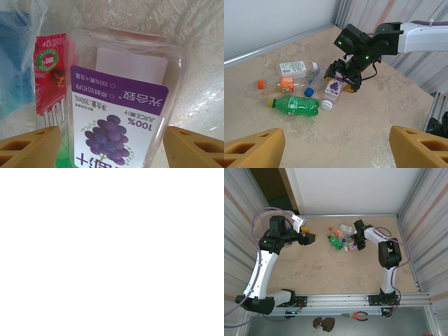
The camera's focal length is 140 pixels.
### hand lined up w/ the red-labelled bottle at (50, 80) to within 31 mm? True or false?
False

### How much should the hand move in the plane at right angles to the fingers to point right at the grape juice bottle at (119, 115)?
4 mm right, 21 mm up

### What's the approach distance from the fingertips to the red-labelled bottle at (50, 80)?
5 mm

